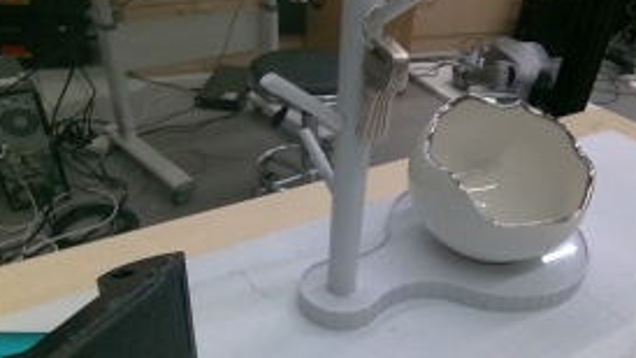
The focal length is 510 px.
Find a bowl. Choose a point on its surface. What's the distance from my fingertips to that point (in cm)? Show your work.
Where the fingertips would meet: at (426, 279), depth ≈ 11.4 cm
Bowl: at (500, 166), depth ≈ 42.4 cm
Forward = object depth - fingertip depth = 42.4 - 11.4 = 31.0 cm
Right of the fingertips ≈ 8.9 cm
Down from the fingertips ≈ -7.5 cm
Distance = √(forward² + right² + down²) = √(31.0² + 8.9² + (-7.5)²) = 33.1 cm
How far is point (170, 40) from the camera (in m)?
1.669
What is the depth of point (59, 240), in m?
1.341
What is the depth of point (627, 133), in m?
0.720
